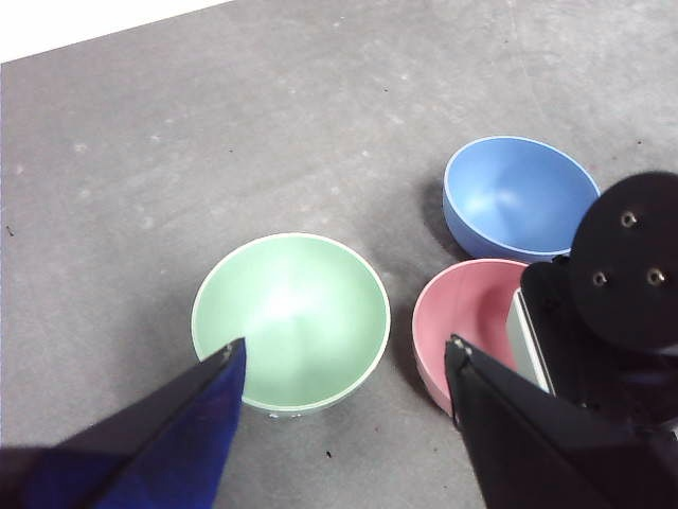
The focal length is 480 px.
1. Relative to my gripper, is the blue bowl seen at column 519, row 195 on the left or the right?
right
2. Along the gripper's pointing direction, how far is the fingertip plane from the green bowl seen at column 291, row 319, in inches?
11in
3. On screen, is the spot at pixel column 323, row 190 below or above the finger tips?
above
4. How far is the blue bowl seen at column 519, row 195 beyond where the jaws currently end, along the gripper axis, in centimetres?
40cm
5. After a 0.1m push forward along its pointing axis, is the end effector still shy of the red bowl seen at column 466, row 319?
yep
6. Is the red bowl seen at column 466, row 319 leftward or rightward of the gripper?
right
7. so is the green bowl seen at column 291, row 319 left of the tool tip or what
yep
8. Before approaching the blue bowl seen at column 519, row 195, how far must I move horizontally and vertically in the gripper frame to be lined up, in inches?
right 7in, then down 2in
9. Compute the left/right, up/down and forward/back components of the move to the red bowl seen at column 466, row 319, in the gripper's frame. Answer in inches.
right 4in, then down 6in, then forward 11in
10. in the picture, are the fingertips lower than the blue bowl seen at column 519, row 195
yep
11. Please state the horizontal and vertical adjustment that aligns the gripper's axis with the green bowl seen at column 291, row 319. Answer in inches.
left 2in, then down 5in
